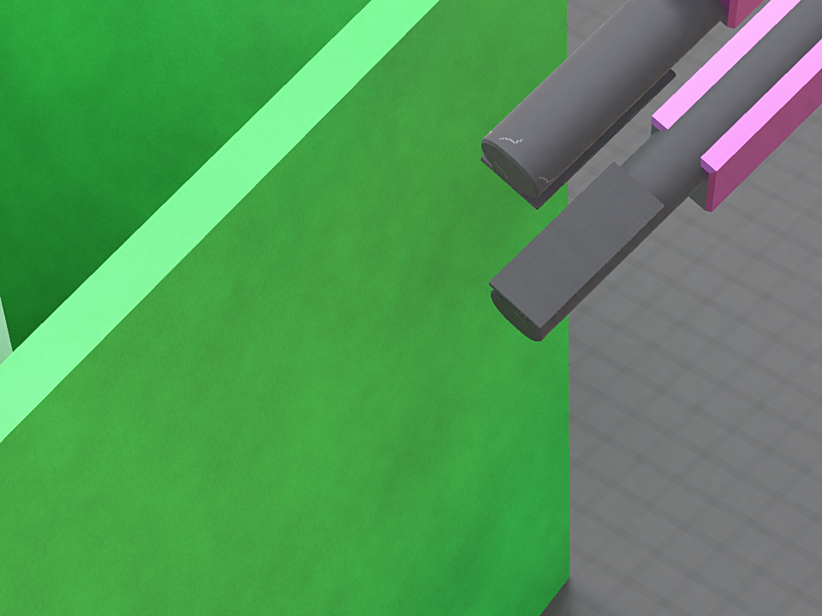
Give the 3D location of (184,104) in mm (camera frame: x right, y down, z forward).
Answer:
(-55, -49, 718)

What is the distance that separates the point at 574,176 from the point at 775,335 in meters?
0.090

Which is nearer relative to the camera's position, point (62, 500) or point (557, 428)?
point (62, 500)

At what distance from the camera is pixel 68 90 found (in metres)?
0.739

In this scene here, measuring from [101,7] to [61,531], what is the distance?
0.702ft

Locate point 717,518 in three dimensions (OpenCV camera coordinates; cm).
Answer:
(8.1, 5.6, 78.2)

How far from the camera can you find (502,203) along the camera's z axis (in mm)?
650

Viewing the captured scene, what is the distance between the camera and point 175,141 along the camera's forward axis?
72.9 cm

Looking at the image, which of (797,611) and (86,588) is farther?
(797,611)

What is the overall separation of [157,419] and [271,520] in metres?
0.064

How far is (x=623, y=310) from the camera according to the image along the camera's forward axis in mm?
843

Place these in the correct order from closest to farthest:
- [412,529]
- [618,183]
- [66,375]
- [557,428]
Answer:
[66,375] → [618,183] → [412,529] → [557,428]

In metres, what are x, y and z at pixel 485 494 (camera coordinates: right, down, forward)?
(0.018, 0.044, 0.700)

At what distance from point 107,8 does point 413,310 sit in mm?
132

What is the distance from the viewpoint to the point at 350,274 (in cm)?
59.7

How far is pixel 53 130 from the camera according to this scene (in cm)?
75.3

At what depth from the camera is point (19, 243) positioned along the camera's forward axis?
31.19 inches

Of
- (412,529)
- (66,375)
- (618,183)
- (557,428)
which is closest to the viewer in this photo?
(66,375)

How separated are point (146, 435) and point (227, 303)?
0.030m

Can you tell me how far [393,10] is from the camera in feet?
1.926

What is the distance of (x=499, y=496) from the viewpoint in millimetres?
708

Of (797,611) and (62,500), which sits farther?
(797,611)

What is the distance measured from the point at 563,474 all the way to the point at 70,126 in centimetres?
15.2
